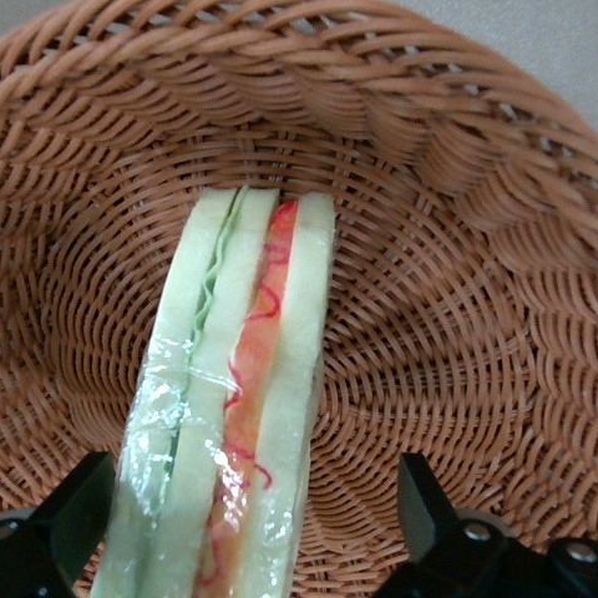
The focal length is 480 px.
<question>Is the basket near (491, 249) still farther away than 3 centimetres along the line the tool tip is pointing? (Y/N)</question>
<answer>N.</answer>
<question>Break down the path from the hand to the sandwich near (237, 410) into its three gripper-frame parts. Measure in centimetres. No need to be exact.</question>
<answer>left: 0, up: 3, back: 3</answer>
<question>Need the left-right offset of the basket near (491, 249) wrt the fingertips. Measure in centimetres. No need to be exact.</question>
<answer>right: 8</answer>
